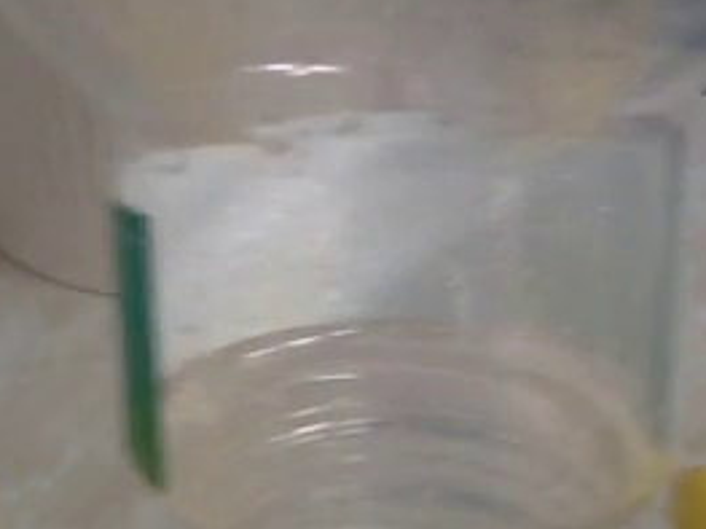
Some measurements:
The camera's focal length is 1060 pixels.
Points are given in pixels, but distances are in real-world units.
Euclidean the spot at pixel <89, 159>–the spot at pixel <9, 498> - 14 cm
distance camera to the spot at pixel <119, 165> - 45 cm
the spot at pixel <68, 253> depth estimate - 49 cm
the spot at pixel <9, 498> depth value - 42 cm
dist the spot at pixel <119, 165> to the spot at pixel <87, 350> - 9 cm
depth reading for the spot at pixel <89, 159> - 45 cm
